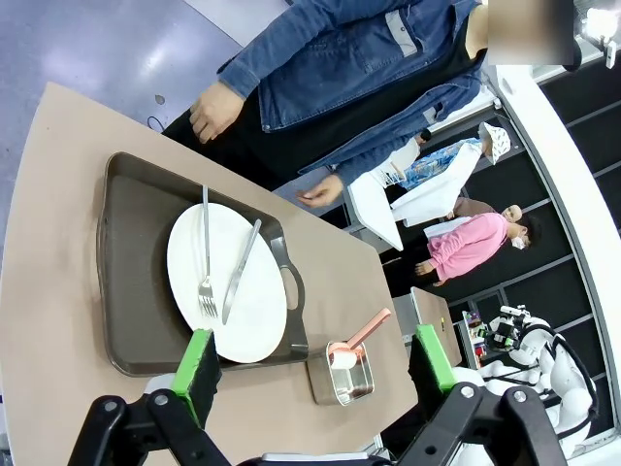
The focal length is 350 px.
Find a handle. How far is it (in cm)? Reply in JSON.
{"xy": [384, 313], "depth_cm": 66.4}
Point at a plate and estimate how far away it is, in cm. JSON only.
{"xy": [250, 335], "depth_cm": 52.2}
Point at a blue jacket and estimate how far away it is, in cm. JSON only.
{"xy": [328, 52], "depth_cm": 64.9}
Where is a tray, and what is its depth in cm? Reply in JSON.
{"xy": [147, 334], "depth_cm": 38.3}
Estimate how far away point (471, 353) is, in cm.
363.2
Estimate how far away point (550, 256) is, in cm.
348.4
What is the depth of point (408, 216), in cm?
221.6
